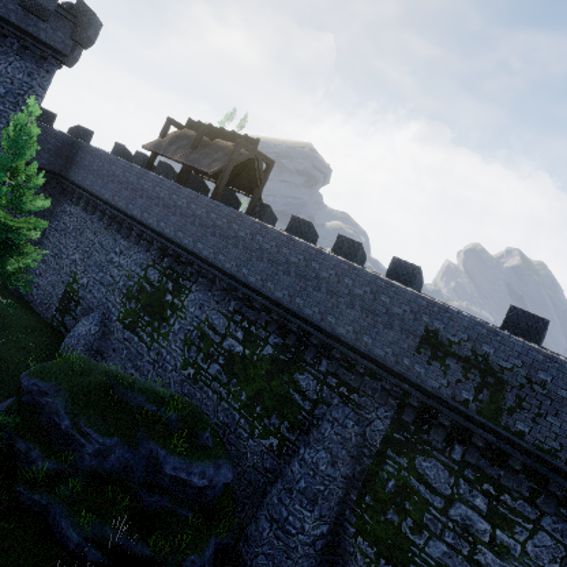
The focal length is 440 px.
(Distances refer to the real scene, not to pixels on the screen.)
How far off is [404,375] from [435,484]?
317 centimetres

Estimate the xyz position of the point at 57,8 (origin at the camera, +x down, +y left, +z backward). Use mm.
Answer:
(-14358, 11799, -20982)

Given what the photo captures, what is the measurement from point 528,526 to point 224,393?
10993mm

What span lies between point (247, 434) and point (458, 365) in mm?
8581

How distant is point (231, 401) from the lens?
1845cm

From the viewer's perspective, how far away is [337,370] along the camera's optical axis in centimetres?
1608

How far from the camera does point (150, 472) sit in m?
14.5

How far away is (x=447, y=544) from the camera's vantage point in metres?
13.6

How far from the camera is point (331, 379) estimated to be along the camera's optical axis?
1618cm

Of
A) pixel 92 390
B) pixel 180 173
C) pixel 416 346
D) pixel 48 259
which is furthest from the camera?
pixel 48 259

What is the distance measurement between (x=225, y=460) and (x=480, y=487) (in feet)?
26.1

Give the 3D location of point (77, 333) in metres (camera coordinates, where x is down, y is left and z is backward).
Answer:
(2.43, 10.73, -23.18)

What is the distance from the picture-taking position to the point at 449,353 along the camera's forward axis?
44.8 ft

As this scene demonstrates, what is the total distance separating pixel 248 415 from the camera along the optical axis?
704 inches

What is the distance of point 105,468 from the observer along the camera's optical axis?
14.1m

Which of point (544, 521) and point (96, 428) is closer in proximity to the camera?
point (544, 521)

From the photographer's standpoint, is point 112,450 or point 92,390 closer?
point 112,450

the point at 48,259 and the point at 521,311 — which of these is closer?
the point at 521,311

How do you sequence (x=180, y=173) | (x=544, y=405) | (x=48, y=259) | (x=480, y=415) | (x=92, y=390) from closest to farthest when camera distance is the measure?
1. (x=544, y=405)
2. (x=480, y=415)
3. (x=92, y=390)
4. (x=180, y=173)
5. (x=48, y=259)

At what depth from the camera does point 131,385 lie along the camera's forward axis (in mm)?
16253

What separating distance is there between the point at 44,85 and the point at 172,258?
12346 mm

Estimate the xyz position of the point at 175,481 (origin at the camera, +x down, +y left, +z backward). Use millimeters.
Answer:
(6093, 3410, -14690)

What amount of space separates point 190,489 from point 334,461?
4697 mm
